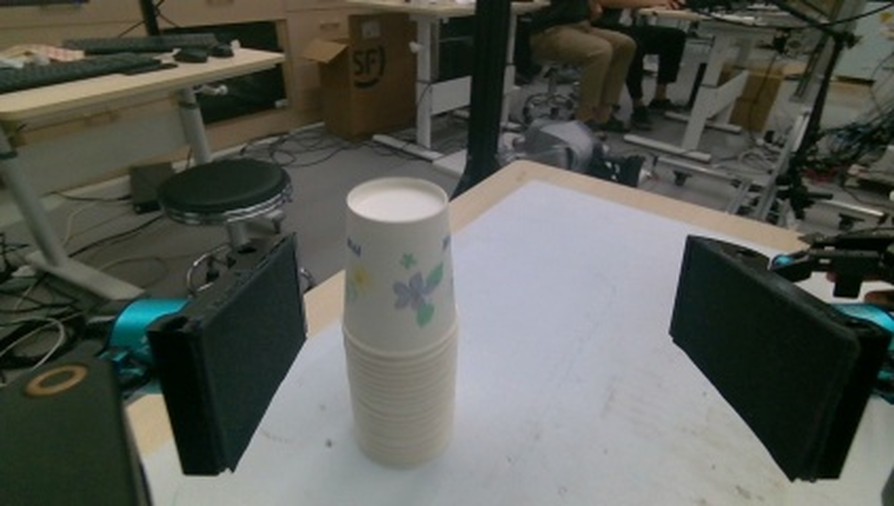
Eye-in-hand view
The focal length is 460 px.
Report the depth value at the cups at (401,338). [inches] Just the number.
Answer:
9.8
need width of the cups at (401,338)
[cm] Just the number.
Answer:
6.4
